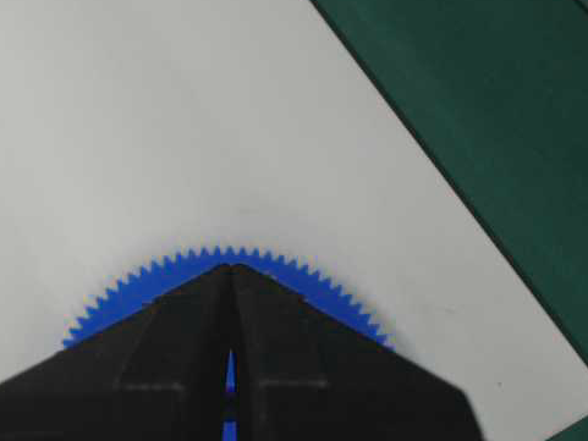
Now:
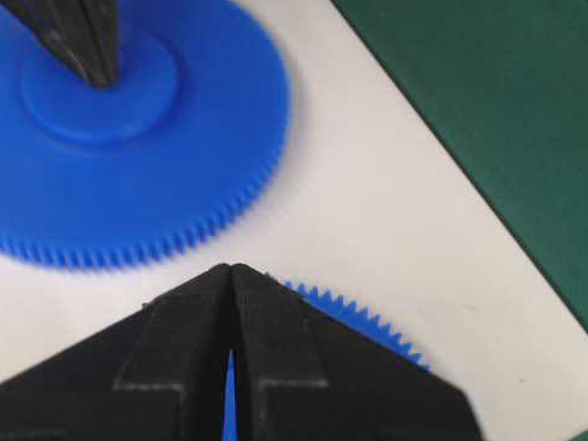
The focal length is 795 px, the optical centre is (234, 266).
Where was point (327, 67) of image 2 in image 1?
[305, 65]
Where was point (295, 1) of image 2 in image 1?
out of view
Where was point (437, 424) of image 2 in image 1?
on the gripper
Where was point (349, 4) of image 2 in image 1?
out of view
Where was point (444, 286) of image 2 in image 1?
[424, 287]
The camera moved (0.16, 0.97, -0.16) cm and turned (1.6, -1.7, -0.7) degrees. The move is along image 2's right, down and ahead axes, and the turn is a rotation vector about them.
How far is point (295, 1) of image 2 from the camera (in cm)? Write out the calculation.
Same point in image 1: out of view, so can't triangulate
Estimated depth: about 36.9 cm
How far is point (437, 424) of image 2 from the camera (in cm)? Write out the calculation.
Same point in image 1: it moves with the camera, so can't triangulate
Estimated depth: about 8.0 cm
